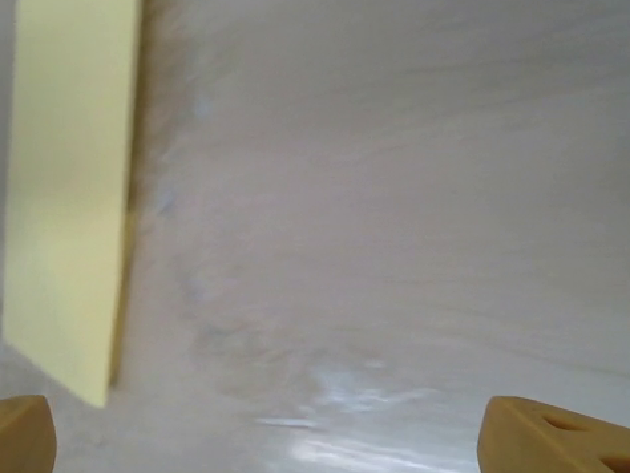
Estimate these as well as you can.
The sheet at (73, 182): left or right of the hand?
Answer:
left
